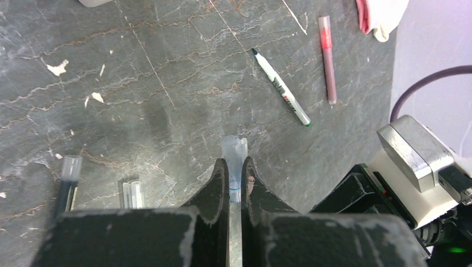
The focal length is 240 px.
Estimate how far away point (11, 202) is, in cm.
13.3
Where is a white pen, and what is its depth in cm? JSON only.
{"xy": [273, 76], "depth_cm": 25.1}
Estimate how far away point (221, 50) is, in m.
0.212
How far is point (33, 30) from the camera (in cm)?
12.8
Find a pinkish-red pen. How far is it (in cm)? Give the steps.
Pixel: (323, 20)
Endpoints: (323, 17), (332, 104)
Size in pixels = sqrt((332 - 323)^2 + (104 - 17)^2) = 87 px
Physical size: about 11.7 cm
Depth = focal length * physical size / size in pixels = 240 * 11.7 / 87 = 32.3 cm
